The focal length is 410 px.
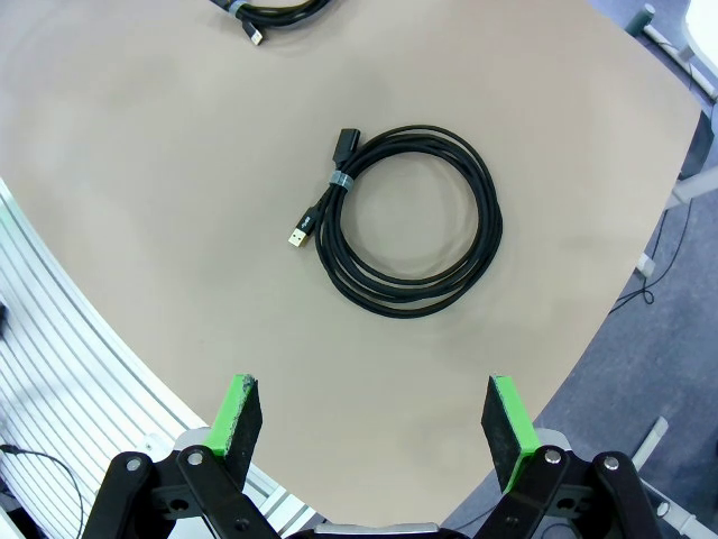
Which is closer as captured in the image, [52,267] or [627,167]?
[627,167]

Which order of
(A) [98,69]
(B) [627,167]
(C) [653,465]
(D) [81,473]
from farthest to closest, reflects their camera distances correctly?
(C) [653,465] → (D) [81,473] → (A) [98,69] → (B) [627,167]

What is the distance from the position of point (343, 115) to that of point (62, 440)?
0.645 metres

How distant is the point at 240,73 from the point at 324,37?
90mm

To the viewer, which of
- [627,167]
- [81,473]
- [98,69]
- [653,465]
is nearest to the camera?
[627,167]

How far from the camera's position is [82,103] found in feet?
1.206

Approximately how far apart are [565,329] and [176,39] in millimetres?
494

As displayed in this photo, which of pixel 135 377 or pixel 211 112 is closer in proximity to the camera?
pixel 211 112

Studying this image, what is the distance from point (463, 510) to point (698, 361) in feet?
3.325

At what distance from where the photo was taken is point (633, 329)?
1122 mm

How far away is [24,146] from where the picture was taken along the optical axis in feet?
1.223

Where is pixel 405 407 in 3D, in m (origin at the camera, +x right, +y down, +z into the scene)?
(0.038, 0.106, 0.327)

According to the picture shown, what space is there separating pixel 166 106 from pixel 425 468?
0.428 metres

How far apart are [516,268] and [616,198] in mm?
128

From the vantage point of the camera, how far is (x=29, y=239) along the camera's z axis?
0.525 m

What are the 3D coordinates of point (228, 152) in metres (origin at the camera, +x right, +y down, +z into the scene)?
(-0.122, -0.118, 0.349)

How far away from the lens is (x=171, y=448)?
47.7 cm

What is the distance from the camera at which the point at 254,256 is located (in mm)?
342

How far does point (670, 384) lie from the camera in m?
1.099

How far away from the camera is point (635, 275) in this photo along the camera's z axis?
113.0 centimetres

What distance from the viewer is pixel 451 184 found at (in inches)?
13.15

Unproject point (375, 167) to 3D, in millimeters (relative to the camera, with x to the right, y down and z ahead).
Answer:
(13, -96, 340)

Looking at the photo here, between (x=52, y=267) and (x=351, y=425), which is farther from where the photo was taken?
(x=52, y=267)
